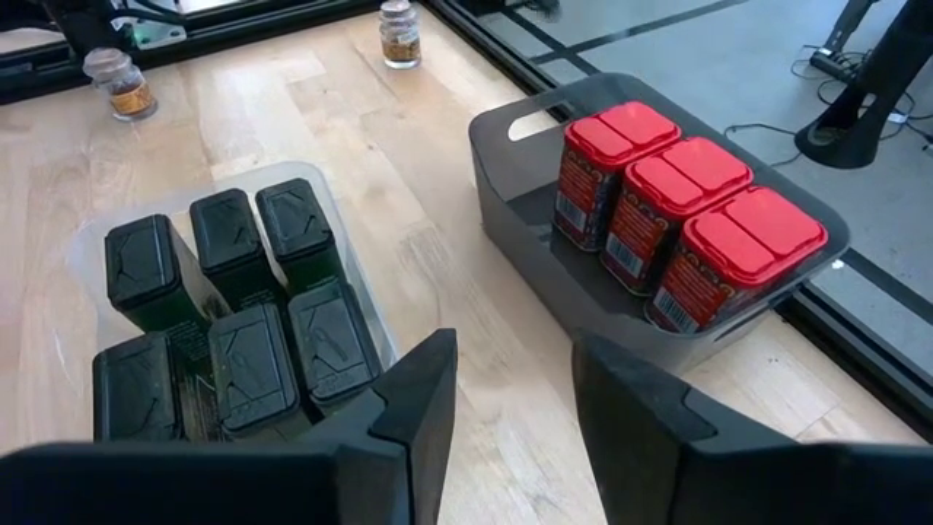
If the red-topped tin @ (610, 139) were slid straight up to the top edge of the photo, would it still be in the right half?
Answer: yes
When adding a border on one side to centre the red-topped tin @ (610, 139), which side gets the border, right or left?
Answer: right
